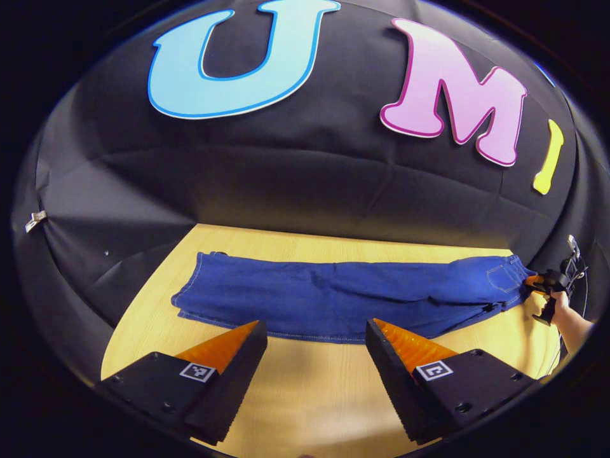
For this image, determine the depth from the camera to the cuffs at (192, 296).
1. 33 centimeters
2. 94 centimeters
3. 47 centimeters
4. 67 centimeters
1
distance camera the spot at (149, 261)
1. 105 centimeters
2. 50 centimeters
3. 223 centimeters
2
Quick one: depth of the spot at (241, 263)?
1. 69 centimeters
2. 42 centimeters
2
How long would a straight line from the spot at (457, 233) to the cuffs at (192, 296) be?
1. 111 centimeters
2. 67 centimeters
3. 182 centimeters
2
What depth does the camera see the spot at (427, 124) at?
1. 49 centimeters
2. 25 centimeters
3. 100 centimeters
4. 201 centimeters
2
